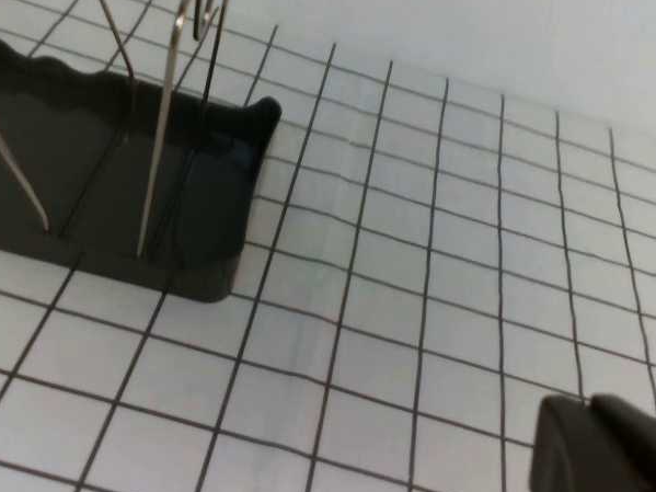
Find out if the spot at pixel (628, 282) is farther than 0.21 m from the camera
yes
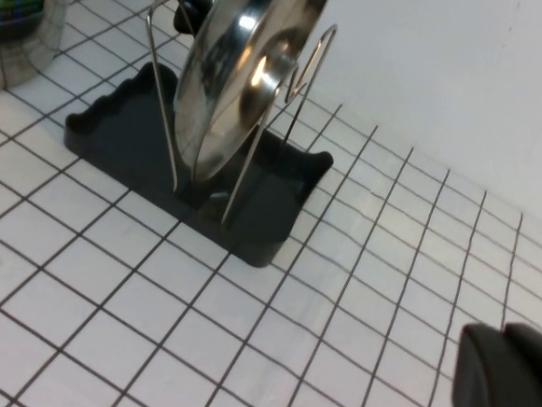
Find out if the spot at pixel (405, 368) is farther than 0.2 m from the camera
yes
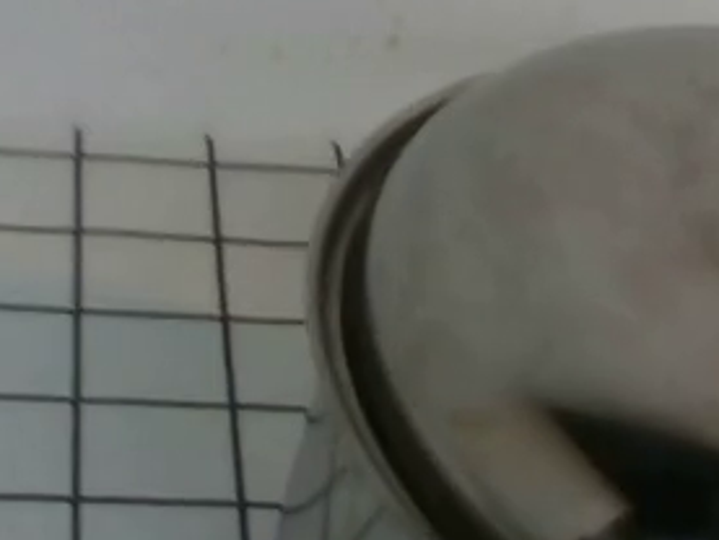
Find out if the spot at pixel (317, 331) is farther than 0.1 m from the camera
yes
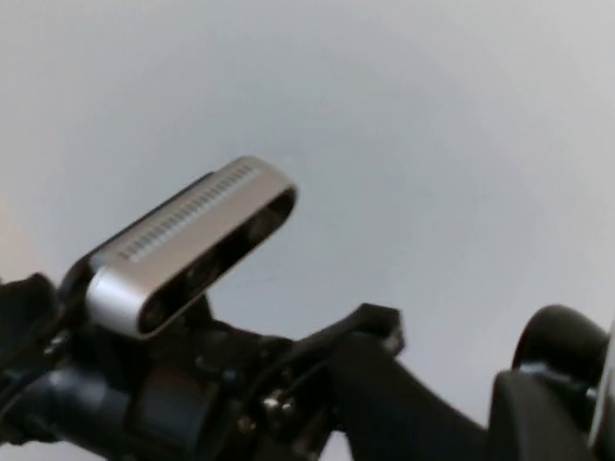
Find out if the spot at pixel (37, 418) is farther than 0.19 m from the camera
yes
